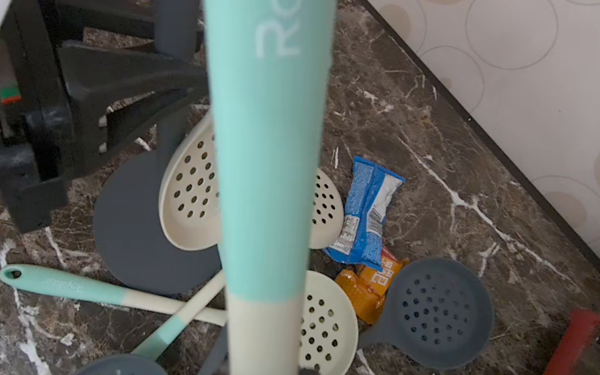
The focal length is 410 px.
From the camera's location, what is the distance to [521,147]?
0.59m

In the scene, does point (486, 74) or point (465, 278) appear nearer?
point (465, 278)

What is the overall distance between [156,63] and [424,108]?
45.1 cm

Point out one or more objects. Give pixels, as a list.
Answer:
- skimmer (270, 49)

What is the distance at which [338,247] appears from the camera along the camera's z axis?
43.9cm

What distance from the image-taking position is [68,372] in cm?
34.6

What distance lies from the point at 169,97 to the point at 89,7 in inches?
2.06

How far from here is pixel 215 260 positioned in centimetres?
41.0

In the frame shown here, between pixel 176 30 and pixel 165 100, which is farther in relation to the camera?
pixel 165 100

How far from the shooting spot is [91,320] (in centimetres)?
36.2

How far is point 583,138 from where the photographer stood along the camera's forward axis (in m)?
0.53

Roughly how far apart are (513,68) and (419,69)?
11.2 centimetres

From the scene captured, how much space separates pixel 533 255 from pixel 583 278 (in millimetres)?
71

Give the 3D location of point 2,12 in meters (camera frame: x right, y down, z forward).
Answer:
(-0.085, -0.046, 0.106)

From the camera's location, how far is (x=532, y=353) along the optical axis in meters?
0.50

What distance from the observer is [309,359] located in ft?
1.26

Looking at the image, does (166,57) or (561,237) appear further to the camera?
(561,237)

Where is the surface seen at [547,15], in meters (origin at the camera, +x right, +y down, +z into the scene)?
(0.275, -0.182, 0.476)
